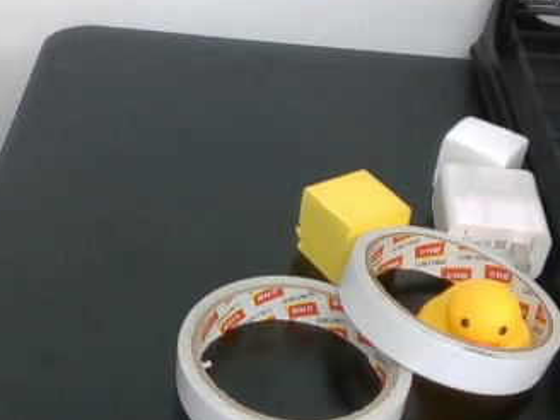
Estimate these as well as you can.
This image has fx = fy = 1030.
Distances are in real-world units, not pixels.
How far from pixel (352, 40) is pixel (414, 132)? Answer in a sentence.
Taking depth into account, pixel (414, 132) and pixel (352, 40) are 4.8 in apart.
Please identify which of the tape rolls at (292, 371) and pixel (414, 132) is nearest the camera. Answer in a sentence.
The nearer to the camera, of the tape rolls at (292, 371) and pixel (414, 132), is the tape rolls at (292, 371).
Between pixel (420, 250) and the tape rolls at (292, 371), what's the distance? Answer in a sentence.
The actual distance between pixel (420, 250) and the tape rolls at (292, 371) is close to 3.5 in.
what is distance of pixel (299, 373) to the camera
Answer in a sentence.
From where the picture was taken, pixel (299, 373) is about 17.0 in away.
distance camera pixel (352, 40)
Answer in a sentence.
From where the picture was taken, pixel (352, 40) is about 27.8 in away.
